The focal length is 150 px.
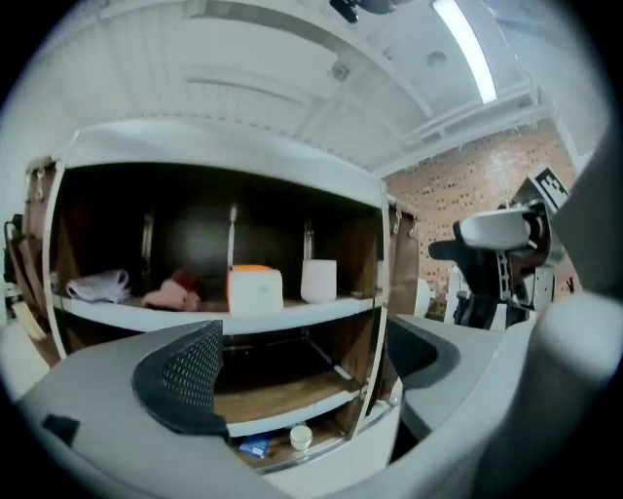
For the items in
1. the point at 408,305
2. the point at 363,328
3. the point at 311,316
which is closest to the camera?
the point at 311,316

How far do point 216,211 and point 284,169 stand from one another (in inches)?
12.58

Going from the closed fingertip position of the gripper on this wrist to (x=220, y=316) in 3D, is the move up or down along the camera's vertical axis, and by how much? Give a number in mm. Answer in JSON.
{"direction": "down", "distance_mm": 61}

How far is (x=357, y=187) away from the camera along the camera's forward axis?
0.311 metres

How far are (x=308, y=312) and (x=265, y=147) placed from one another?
31.9 centimetres

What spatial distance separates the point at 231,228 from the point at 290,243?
27.5 cm

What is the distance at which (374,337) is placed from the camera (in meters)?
0.346

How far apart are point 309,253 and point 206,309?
533 mm

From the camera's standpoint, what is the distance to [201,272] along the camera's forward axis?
523 millimetres

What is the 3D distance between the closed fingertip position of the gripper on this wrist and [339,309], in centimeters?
22.7

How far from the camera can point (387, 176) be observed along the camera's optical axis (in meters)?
2.592

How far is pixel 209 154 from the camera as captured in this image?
18.2cm

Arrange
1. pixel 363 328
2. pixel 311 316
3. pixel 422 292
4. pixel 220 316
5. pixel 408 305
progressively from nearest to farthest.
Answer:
pixel 220 316 < pixel 311 316 < pixel 363 328 < pixel 408 305 < pixel 422 292

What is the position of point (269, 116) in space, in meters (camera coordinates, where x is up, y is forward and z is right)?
(1.993, 1.749, -0.601)

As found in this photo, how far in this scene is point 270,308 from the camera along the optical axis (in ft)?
0.831

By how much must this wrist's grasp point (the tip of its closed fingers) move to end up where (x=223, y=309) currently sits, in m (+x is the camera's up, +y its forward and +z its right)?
(-0.060, 0.127, -0.165)

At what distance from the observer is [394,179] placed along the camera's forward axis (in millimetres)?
2449

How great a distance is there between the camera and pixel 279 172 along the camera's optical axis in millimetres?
235

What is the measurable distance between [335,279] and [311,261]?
7.3cm

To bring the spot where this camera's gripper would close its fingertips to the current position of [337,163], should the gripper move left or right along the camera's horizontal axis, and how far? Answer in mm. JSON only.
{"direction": "right", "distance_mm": 53}

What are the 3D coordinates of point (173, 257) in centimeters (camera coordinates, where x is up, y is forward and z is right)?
(-4.1, 47.5, -55.1)

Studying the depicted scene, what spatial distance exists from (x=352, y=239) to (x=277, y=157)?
32.3 cm

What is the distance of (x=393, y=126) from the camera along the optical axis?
154.0 cm

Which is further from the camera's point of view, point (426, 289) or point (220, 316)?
point (426, 289)

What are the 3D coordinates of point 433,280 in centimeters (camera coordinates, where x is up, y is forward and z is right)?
(-48.2, 176.8, 184.8)

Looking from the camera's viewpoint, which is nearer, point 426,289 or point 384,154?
point 426,289
